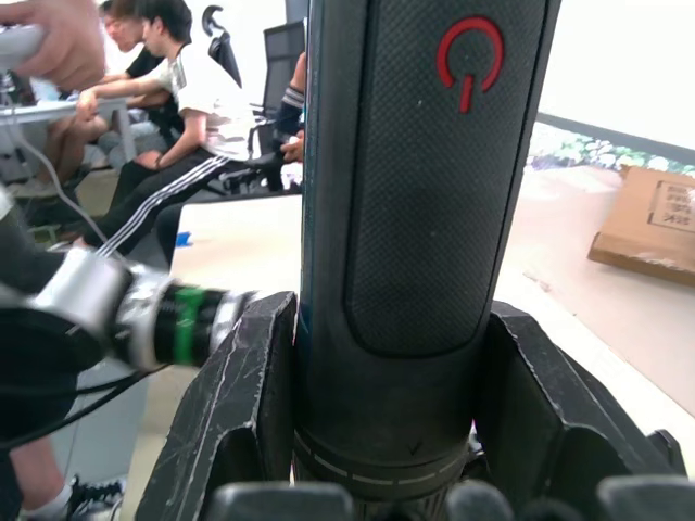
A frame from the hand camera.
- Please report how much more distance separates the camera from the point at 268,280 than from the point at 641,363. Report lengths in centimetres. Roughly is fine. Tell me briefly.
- 11 cm.
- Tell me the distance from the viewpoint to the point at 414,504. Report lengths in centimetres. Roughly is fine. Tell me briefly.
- Maybe 8 cm.
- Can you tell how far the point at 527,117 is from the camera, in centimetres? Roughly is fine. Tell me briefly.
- Looks like 6 cm.
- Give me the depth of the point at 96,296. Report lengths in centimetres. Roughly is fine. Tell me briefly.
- About 25 cm.
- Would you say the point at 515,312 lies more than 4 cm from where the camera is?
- Yes
